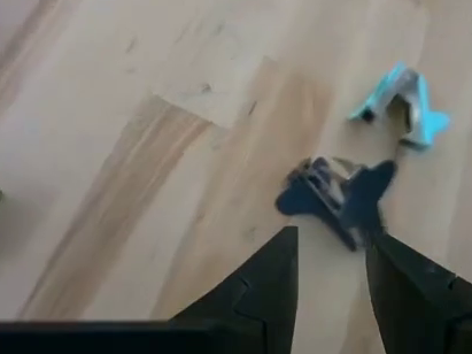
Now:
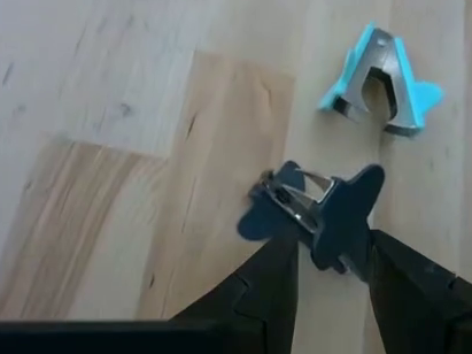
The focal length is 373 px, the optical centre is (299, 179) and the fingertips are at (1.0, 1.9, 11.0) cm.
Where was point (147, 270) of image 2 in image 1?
[198, 209]
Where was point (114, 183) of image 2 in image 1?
[187, 137]
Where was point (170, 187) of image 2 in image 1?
[228, 150]
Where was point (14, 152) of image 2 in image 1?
[121, 99]
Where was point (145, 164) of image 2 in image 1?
[212, 130]
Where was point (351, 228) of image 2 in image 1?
[365, 208]
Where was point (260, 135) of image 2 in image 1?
[300, 128]
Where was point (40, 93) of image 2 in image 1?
[148, 63]
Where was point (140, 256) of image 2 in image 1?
[196, 197]
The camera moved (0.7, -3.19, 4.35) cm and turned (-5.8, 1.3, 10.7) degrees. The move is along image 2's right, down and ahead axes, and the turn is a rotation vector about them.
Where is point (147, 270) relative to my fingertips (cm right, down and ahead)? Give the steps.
Same point in image 1: (198, 209)
Lens distortion: small
With the camera's turn undone = (198, 209) rotated by (5.8, -1.3, -10.7) degrees = (193, 190)
Parallax in y = 190 - 270 = -80 px
Pixels from centre = 190 - 179 = 11 px
Depth = (focal length * move down - pixels from centre * move ahead) / parallax = (373 * (-3.19) - 11 * 4.35) / (-80) = (-1189.87 - 47.85) / (-80) = -1237.72 / (-80) = 15.5 cm
Right of the camera = (x - centre x) * depth / focal length = (147 - 299) * 15.5 / 373 = -6.3 cm
Down from the camera = (y - centre y) * depth / focal length = (270 - 179) * 15.5 / 373 = 3.8 cm
From the fingertips = (right, down, depth) - fingertips = (-6.3, 3.8, 15.5) - (1.0, 1.9, 11.0) = (-7.3, 1.9, 4.5) cm
Between the fingers? no
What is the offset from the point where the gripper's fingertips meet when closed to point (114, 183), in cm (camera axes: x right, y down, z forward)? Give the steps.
Same point in image 1: (187, 137)
Lens distortion: small
With the camera's turn undone = (187, 137) rotated by (5.8, -1.3, -10.7) degrees = (167, 121)
Parallax in y = 121 - 183 = -62 px
Pixels from centre = 121 - 179 = -58 px
Depth = (focal length * move down - pixels from centre * move ahead) / parallax = (373 * (-3.19) - (-58) * 4.35) / (-62) = (-1189.87 - (-252.3)) / (-62) = -937.57 / (-62) = 15.1 cm
Right of the camera = (x - centre x) * depth / focal length = (114 - 299) * 15.1 / 373 = -7.5 cm
Down from the camera = (y - centre y) * depth / focal length = (183 - 179) * 15.1 / 373 = 0.2 cm
From the fingertips = (right, down, depth) - fingertips = (-7.5, 0.2, 15.1) - (1.0, 1.9, 11.0) = (-8.5, -1.7, 4.1) cm
Between the fingers? no
